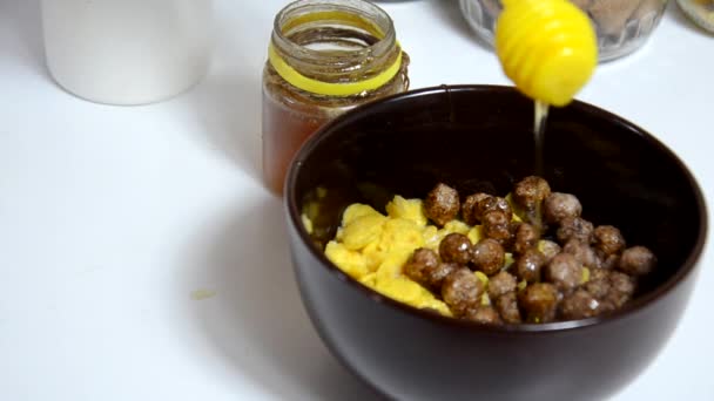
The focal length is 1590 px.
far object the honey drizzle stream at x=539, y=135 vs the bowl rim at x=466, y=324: The honey drizzle stream.
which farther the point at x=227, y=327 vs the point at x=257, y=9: The point at x=257, y=9.
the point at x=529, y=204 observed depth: 597 millimetres.
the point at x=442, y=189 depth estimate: 594 millimetres.
